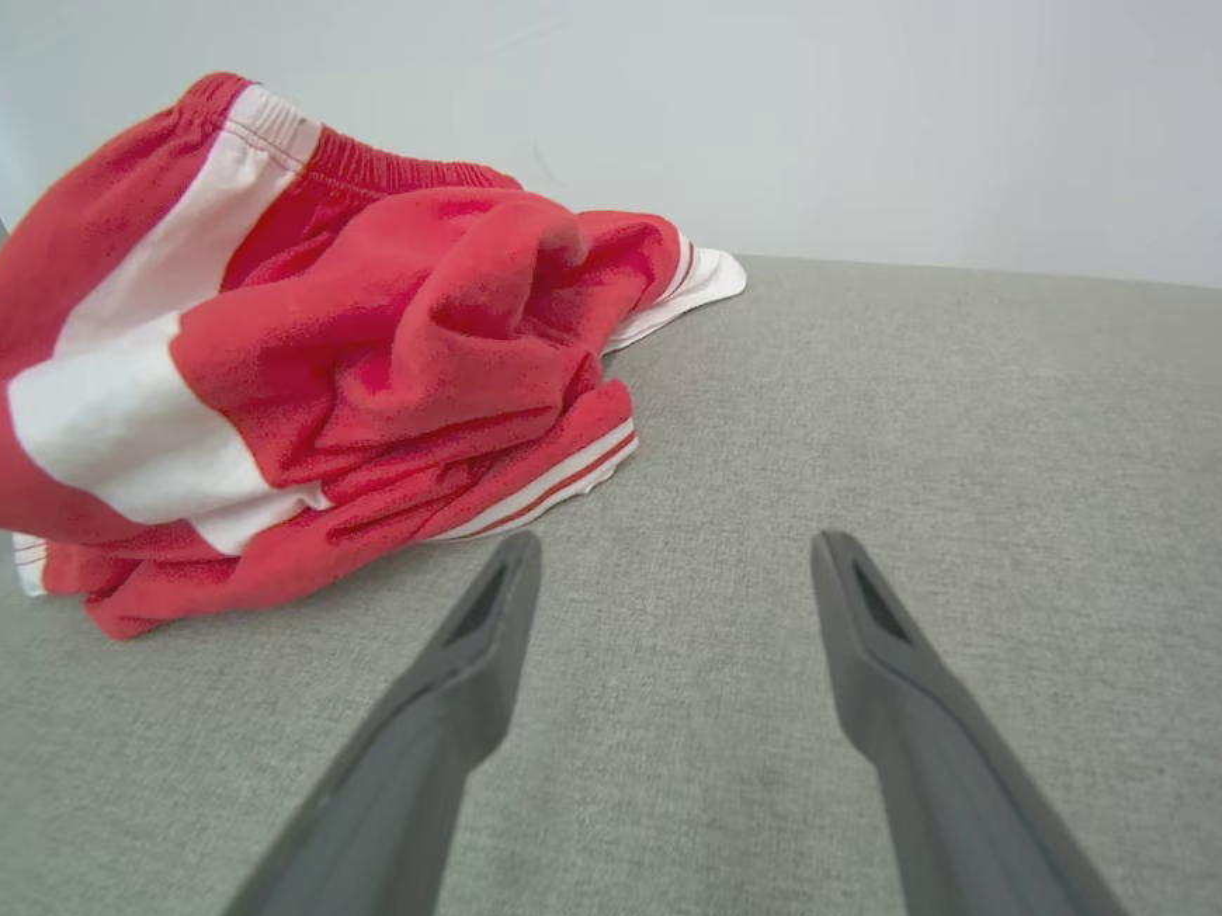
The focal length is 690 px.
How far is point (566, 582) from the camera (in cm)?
20.9
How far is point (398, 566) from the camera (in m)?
0.22
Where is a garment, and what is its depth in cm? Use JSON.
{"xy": [325, 350], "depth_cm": 17.7}
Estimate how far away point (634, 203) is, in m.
0.60
